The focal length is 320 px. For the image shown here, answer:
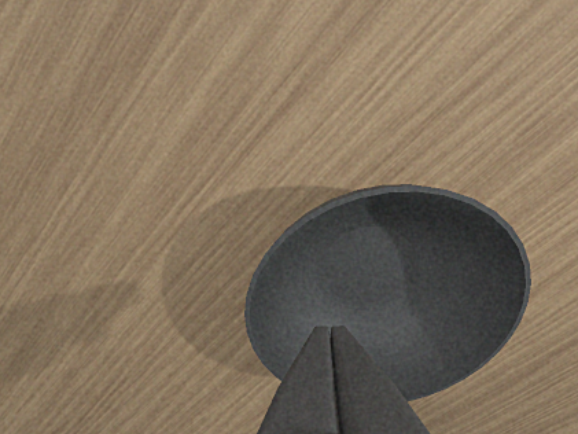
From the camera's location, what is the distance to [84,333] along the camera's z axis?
27.5cm

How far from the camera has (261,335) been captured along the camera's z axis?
0.210m

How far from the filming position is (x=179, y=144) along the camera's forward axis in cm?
20.4

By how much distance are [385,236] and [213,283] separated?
0.438 ft

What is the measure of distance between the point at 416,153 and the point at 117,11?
185mm

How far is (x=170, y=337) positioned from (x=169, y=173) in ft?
0.478

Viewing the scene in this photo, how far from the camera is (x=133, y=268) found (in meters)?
0.246

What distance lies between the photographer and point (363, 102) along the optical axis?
0.191m

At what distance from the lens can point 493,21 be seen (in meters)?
0.172

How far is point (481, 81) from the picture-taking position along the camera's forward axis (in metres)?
0.185

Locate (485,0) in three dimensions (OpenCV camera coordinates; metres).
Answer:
(0.104, -0.114, 0.168)

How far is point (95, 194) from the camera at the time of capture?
219mm

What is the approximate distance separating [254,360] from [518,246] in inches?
8.89

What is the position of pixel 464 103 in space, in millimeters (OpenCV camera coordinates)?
(106, -68, 191)
